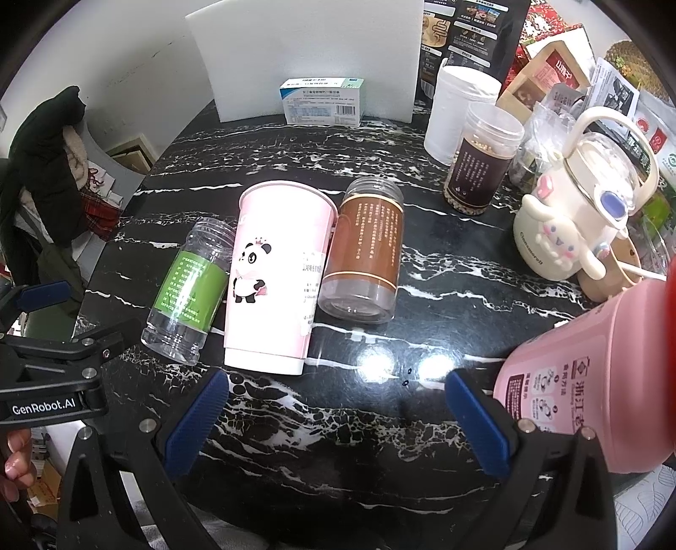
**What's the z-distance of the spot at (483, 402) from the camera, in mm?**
79

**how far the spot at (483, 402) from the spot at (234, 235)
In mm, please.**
233

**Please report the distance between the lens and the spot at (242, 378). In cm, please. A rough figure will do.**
21

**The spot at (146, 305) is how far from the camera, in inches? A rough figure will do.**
10

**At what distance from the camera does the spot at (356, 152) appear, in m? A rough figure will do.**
0.32

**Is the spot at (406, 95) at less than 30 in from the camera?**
yep

